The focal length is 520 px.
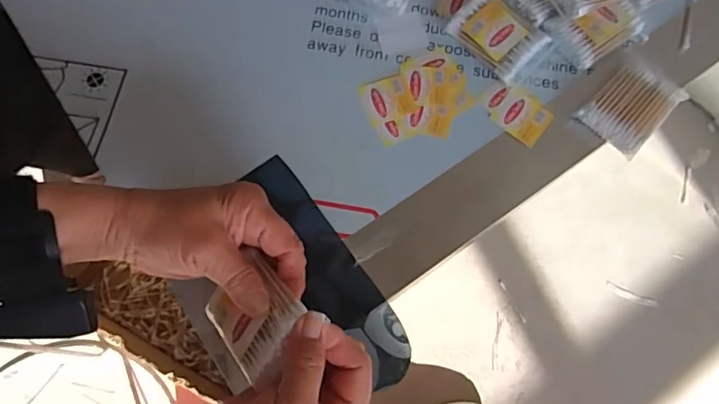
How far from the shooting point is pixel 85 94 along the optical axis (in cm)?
43.2

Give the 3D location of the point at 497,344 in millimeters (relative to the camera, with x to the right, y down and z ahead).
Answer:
(218, 225, 827)

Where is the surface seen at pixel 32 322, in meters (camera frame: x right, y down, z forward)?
(-0.193, 0.071, 0.304)

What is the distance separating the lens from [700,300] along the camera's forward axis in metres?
0.863

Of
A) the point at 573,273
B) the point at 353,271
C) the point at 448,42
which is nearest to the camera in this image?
the point at 353,271

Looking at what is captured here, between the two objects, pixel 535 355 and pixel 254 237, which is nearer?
pixel 254 237

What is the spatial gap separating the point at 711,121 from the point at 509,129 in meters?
0.749

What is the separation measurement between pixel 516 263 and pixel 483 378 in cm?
19.4

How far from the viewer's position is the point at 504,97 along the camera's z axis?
446mm

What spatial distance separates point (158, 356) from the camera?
0.772 m

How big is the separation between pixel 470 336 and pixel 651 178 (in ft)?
1.414

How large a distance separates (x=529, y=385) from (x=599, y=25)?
0.566 m

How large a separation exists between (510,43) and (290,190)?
22.6 centimetres

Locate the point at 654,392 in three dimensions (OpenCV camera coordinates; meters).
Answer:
(0.459, 0.297, 0.816)

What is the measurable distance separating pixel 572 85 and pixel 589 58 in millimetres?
25

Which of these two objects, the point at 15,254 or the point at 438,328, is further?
the point at 438,328

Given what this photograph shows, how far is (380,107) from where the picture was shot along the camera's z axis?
439 mm

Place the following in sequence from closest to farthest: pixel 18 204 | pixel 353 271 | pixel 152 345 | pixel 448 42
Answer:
pixel 18 204 < pixel 353 271 < pixel 448 42 < pixel 152 345

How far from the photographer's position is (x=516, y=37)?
44.5 cm

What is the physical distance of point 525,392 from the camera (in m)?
0.807

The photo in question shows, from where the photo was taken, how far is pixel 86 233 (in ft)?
0.989

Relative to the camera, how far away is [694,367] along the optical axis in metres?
0.824

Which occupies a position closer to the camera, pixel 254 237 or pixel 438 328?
pixel 254 237
